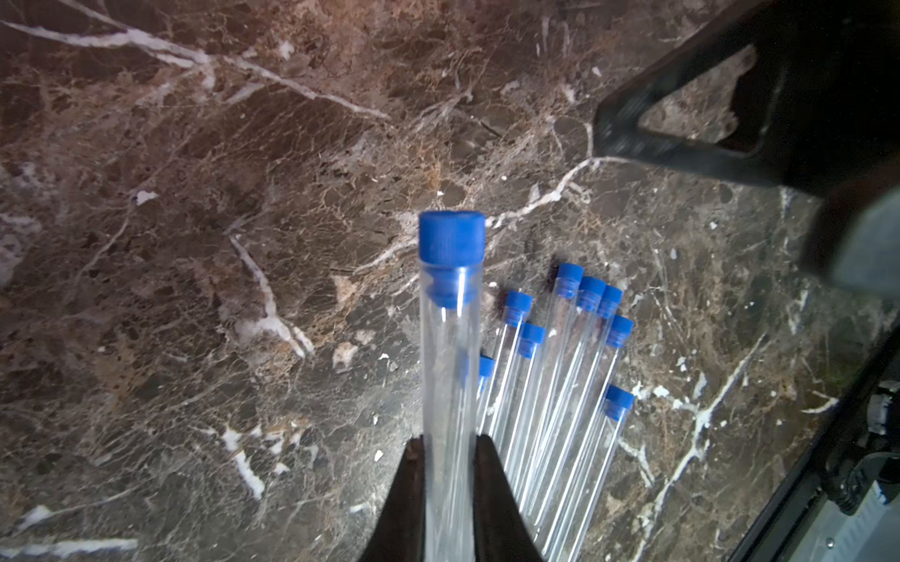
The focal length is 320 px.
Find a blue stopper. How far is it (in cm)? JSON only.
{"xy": [570, 272], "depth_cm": 21.1}
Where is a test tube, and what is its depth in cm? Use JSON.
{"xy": [495, 399], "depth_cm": 20.7}
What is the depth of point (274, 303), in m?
0.169
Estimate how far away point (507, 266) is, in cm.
21.2
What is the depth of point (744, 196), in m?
0.280
